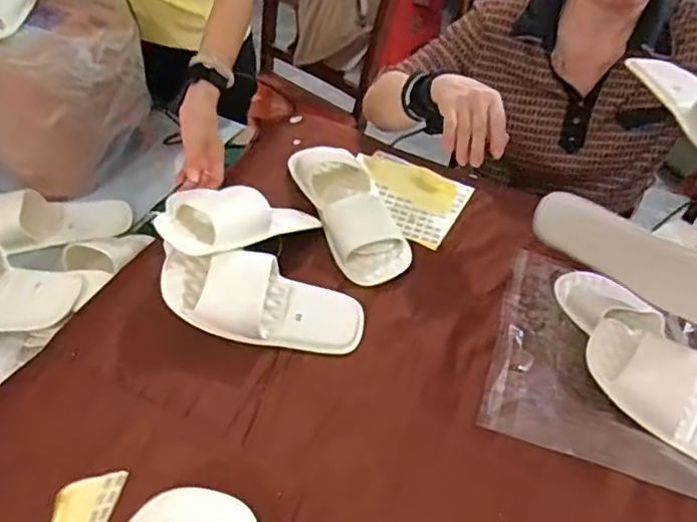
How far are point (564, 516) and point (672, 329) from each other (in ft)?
1.044

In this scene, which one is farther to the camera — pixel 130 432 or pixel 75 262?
pixel 75 262

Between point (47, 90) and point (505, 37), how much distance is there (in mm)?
683

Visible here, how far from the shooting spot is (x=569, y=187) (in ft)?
3.399

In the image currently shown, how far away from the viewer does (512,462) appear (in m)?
0.649

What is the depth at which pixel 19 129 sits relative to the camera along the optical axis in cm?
89.7

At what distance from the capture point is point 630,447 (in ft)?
2.242

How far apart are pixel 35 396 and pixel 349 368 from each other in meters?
0.332

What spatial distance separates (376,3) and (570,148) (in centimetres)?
75.7

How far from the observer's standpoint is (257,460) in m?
0.629

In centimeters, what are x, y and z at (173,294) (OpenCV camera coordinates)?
(-19.7, 3.8, 70.1)

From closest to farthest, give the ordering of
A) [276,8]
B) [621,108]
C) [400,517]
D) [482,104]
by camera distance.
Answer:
[400,517], [482,104], [621,108], [276,8]

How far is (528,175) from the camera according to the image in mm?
1038

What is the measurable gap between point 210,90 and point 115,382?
0.416 m

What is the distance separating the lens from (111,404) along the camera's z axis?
0.648m

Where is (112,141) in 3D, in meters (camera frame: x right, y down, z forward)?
(-0.375, -0.191, 0.995)

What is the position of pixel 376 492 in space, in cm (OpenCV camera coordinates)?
(2.8, 23.3, 62.7)

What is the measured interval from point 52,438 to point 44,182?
0.482m

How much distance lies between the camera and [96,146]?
96.0 centimetres

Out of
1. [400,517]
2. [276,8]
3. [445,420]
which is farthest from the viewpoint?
[276,8]

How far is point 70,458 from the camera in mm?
606

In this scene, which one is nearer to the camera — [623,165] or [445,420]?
[445,420]

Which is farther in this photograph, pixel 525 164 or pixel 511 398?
pixel 525 164
